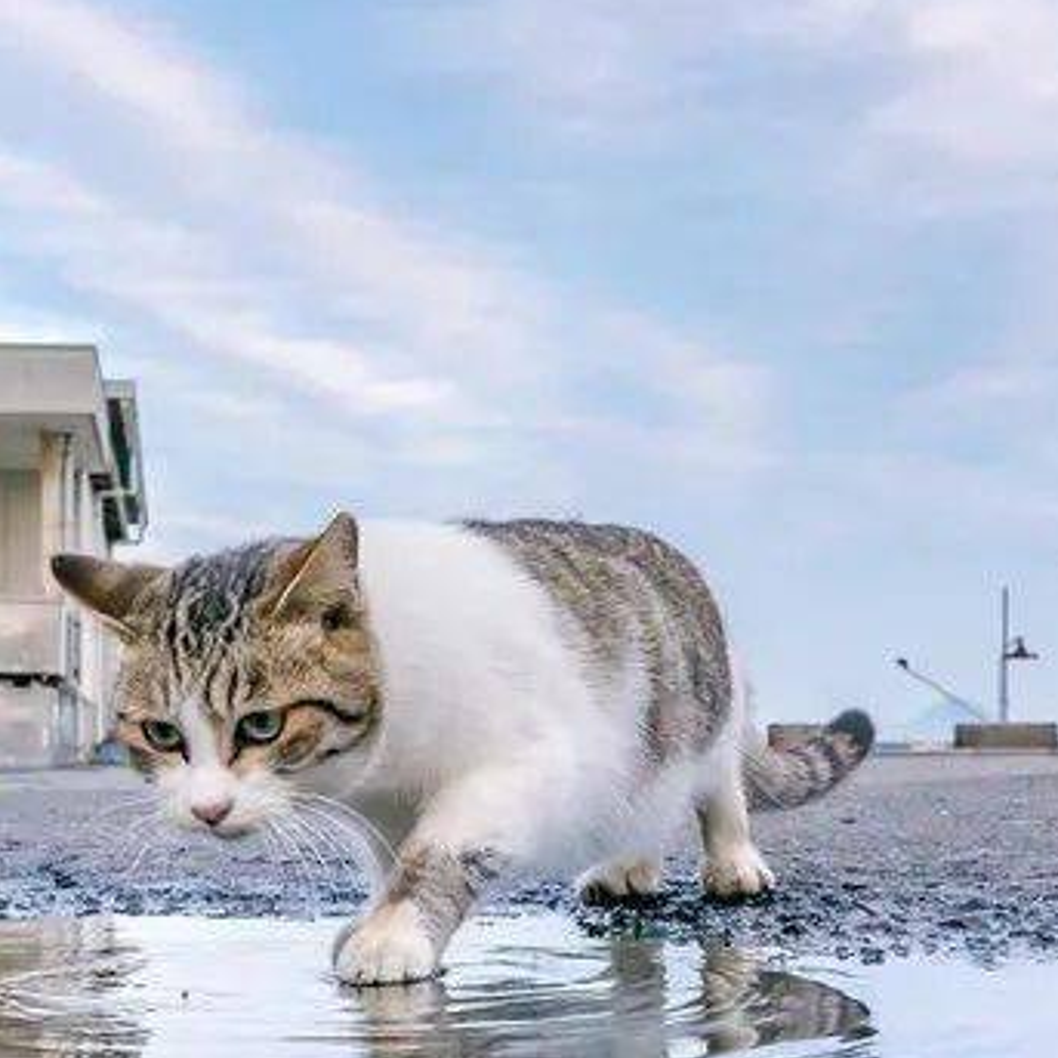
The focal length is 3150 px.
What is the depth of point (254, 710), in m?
1.355
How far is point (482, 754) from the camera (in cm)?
142.4
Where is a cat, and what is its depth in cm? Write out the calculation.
Location: (454, 710)
Edges: (60, 581), (855, 766)
Size in the image = sqrt((855 - 60)^2 + (766 - 581)^2) = 816 px
Real size: about 37.0 cm
Distance from the camera = focal length * real size / size in the image = 3150 * 37.0 / 816 = 142.8 cm
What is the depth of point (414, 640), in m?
1.403
